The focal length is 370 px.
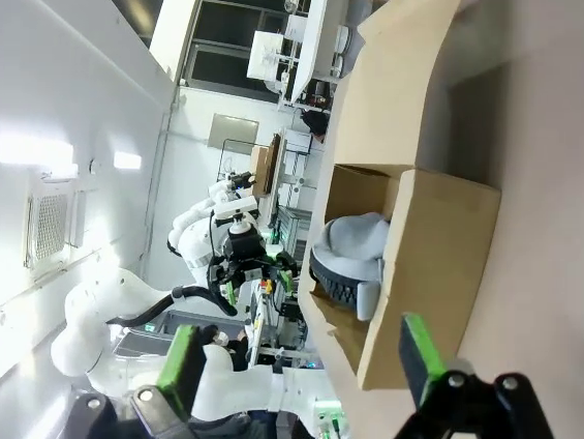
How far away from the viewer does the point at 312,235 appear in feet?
3.139

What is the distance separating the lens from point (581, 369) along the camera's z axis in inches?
6.27

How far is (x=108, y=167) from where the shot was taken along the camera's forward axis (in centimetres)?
372.1

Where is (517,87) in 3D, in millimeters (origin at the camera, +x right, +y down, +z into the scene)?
(188, -109, 258)

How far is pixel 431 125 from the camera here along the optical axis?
16.19 inches

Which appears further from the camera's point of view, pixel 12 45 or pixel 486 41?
pixel 12 45

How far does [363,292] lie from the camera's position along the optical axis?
28.7cm

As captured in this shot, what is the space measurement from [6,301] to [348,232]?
2.695 metres

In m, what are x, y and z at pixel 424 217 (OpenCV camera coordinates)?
(0.098, -0.001, 0.266)

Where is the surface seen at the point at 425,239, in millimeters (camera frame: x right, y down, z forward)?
(100, 15, 269)

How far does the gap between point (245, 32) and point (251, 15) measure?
13.24 inches

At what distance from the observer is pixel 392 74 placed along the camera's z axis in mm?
340

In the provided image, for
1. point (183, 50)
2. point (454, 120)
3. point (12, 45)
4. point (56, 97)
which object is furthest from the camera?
point (183, 50)

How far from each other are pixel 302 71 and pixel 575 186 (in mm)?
1725

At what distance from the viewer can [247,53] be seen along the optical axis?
5.592 metres

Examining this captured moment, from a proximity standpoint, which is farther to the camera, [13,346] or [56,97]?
[56,97]

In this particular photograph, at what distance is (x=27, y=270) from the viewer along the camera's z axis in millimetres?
2329

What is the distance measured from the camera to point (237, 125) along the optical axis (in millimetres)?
5736

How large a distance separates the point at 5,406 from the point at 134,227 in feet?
10.819

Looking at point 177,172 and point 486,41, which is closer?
point 486,41

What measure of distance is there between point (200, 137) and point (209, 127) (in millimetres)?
209

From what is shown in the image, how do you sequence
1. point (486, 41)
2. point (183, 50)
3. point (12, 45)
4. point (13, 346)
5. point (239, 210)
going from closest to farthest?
1. point (486, 41)
2. point (239, 210)
3. point (12, 45)
4. point (13, 346)
5. point (183, 50)

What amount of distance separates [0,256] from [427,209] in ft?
8.792
